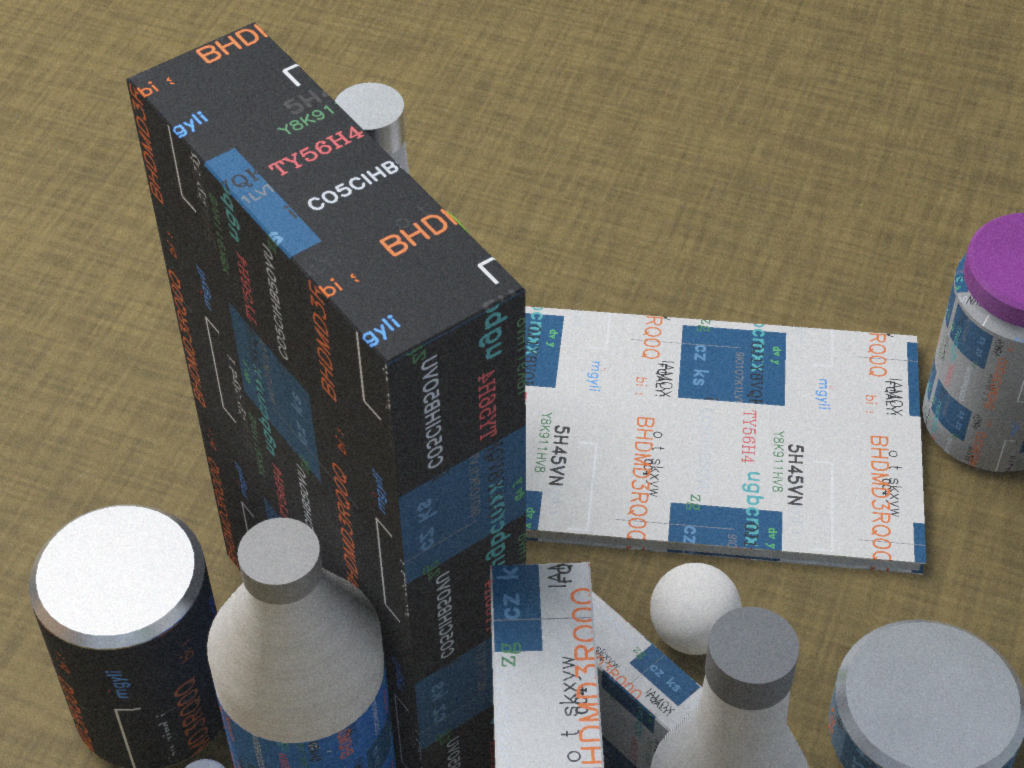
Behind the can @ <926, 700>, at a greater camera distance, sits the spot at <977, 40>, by 34.7 cm.
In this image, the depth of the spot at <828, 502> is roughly 93.5 cm.
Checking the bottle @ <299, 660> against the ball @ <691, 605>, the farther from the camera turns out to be the ball.
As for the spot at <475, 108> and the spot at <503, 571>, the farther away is the spot at <475, 108>.
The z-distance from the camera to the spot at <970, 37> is 118.2 cm.
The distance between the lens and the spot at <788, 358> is 99.7 cm.
